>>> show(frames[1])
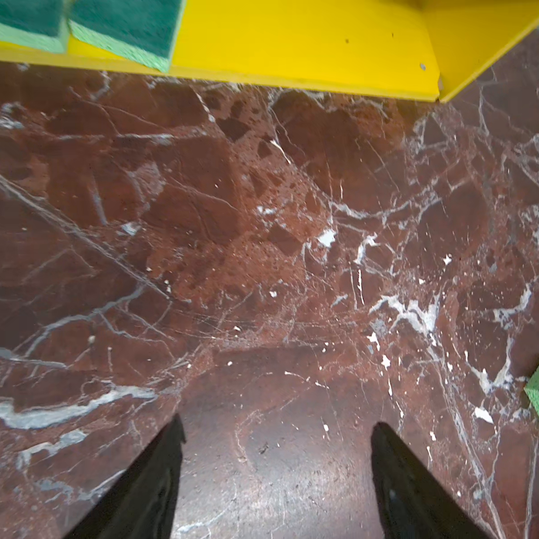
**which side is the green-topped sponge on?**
left

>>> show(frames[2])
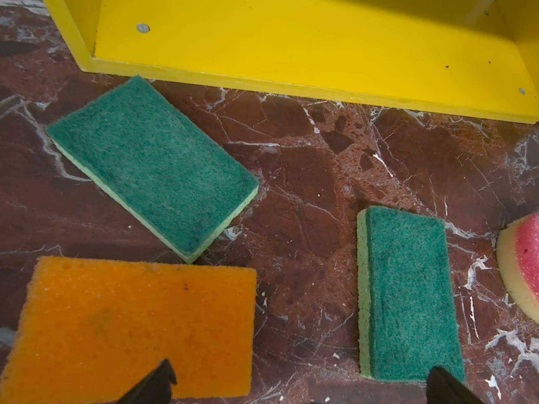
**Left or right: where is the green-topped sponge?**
right

